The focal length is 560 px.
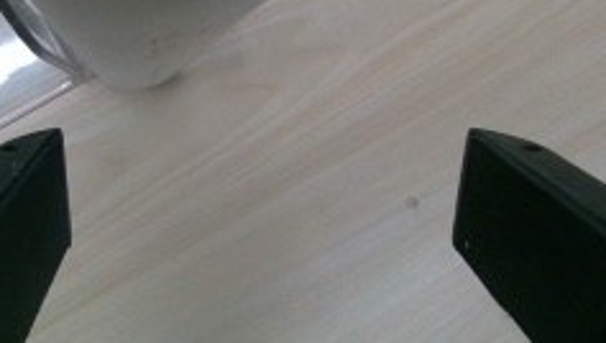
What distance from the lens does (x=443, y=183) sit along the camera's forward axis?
0.991 feet

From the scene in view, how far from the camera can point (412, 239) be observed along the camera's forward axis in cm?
30.1

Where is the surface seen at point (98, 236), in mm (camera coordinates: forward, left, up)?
(255, 97, -31)

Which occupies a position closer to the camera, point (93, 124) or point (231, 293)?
point (93, 124)

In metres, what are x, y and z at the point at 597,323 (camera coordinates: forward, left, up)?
(0.078, -0.036, -0.019)

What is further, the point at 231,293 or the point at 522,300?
the point at 231,293

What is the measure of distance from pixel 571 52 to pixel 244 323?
0.725ft

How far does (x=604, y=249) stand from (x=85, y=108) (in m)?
0.222

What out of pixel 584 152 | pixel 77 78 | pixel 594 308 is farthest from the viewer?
pixel 584 152

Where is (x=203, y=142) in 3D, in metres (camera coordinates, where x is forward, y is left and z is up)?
(0.263, 0.048, 0.014)

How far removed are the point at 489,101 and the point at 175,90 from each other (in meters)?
0.162

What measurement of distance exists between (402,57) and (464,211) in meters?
0.194

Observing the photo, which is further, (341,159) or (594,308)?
(341,159)

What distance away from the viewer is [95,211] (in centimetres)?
25.3

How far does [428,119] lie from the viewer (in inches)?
11.62

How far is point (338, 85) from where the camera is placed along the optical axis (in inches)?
11.00

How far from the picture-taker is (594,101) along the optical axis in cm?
32.1

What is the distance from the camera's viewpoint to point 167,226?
26.4 cm

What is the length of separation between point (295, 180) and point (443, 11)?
0.114m

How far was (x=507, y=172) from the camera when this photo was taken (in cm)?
9.3

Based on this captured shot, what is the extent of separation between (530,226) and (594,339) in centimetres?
1.7

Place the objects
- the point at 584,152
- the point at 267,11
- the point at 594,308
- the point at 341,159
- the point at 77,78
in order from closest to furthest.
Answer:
the point at 594,308, the point at 77,78, the point at 267,11, the point at 341,159, the point at 584,152

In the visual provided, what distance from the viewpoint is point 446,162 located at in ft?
0.987
